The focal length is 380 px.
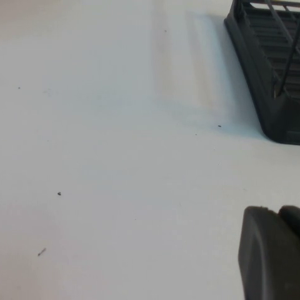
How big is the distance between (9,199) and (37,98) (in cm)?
15.0

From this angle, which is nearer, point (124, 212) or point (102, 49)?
point (124, 212)

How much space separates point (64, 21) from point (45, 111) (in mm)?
240

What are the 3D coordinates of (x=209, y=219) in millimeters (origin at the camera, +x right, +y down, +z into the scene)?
(47, 54, 300)

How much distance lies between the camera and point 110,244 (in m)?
0.272

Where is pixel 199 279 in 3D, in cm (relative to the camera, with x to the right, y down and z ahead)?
(3.3, 8.7, 25.8)

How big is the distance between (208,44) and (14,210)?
37.9 cm

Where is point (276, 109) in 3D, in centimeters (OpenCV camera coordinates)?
(12.0, -3.8, 37.2)

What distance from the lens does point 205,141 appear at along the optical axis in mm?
375

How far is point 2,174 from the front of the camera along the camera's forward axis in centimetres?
32.0

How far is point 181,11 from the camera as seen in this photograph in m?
0.643

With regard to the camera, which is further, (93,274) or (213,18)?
(213,18)

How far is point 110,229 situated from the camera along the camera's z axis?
283 millimetres

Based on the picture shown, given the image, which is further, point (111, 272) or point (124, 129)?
point (124, 129)

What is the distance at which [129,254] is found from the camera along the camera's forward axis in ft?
0.878

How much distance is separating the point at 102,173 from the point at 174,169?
0.065m

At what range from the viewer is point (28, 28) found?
55.0 cm

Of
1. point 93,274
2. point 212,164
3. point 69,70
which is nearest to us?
point 93,274

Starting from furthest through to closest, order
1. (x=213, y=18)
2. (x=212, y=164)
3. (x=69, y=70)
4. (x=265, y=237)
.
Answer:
(x=213, y=18)
(x=69, y=70)
(x=212, y=164)
(x=265, y=237)

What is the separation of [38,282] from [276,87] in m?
0.278

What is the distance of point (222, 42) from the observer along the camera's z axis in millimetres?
557

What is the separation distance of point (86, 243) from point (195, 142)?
0.155 m

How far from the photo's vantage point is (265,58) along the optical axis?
413mm
